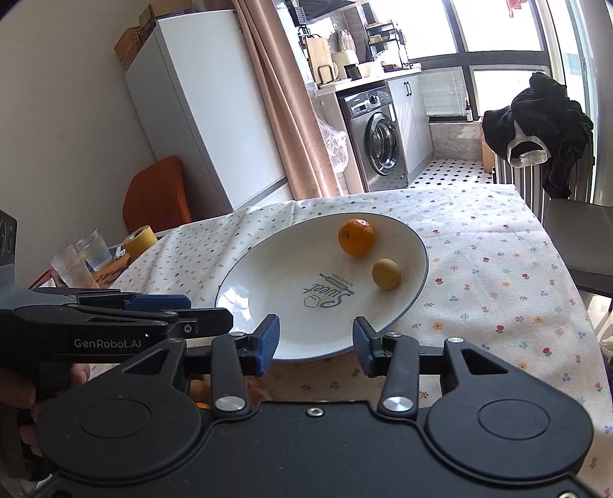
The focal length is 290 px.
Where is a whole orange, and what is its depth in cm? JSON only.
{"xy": [356, 236], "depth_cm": 30.1}
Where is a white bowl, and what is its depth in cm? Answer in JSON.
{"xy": [299, 275], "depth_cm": 32.3}
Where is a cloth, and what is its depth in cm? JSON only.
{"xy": [499, 287], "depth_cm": 21.9}
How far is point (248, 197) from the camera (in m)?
1.153
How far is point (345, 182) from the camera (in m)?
1.605
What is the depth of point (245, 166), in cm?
111.3
